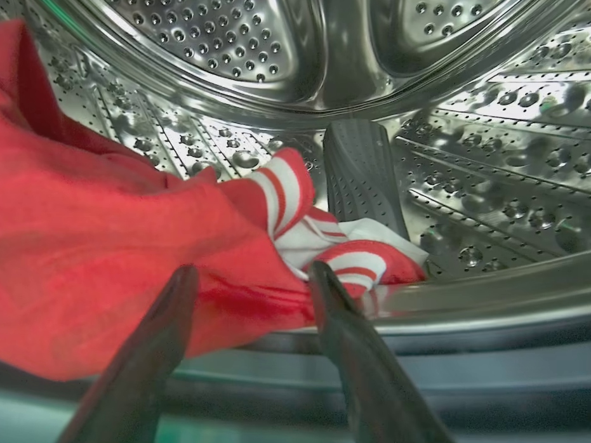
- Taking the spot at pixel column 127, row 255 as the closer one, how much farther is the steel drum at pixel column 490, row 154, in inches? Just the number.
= 7.3
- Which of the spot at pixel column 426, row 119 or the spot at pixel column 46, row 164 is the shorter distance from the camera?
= spot at pixel column 46, row 164
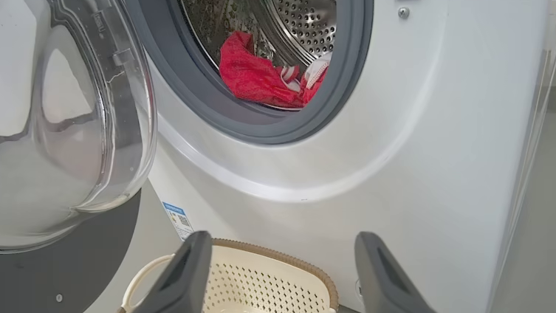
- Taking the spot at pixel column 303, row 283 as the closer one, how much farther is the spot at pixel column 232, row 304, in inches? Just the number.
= 4.4
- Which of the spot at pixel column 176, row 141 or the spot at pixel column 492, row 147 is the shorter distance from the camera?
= spot at pixel column 492, row 147
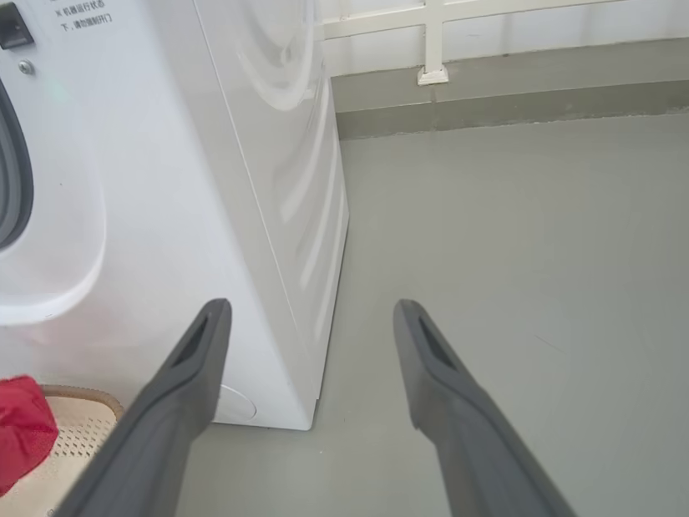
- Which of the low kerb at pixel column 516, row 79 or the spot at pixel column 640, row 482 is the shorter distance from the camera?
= spot at pixel column 640, row 482
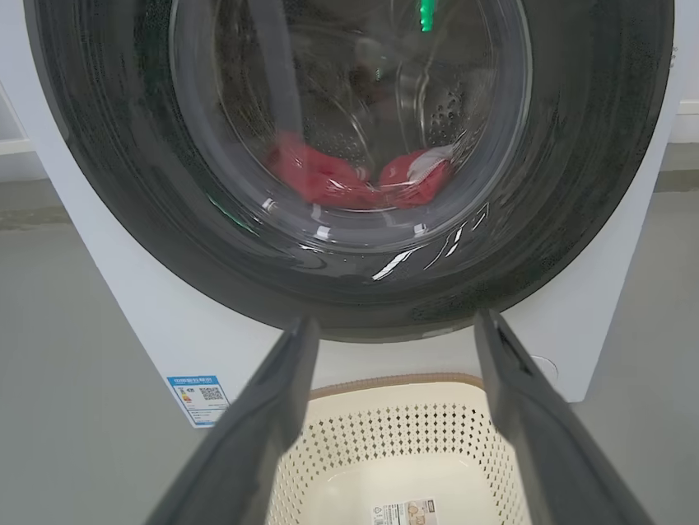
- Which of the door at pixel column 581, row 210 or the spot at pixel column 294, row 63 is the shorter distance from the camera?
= door at pixel column 581, row 210
